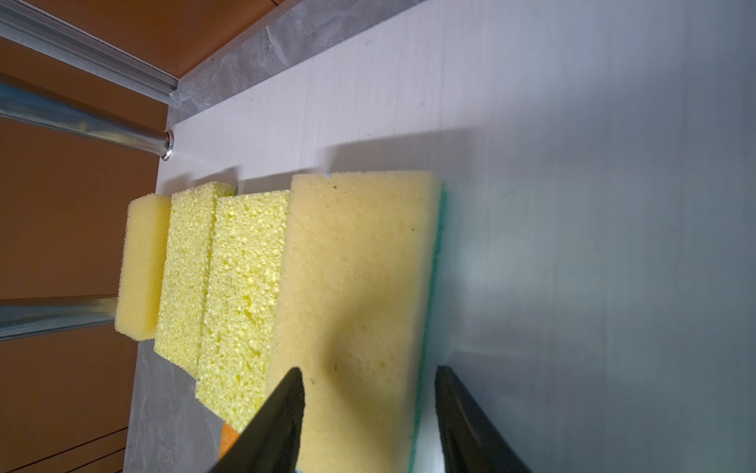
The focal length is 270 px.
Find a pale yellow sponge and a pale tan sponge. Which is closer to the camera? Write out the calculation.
Pale yellow sponge: pixel (192, 204), depth ≈ 19.8 cm
Pale tan sponge: pixel (363, 219), depth ≈ 9.8 cm
Compare the depths: 9.8 < 19.8
Closer to the camera: pale tan sponge
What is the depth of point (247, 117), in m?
0.196
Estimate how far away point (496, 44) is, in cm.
9.8
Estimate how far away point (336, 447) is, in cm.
9.6
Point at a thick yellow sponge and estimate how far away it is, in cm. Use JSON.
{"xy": [148, 215], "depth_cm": 22.6}
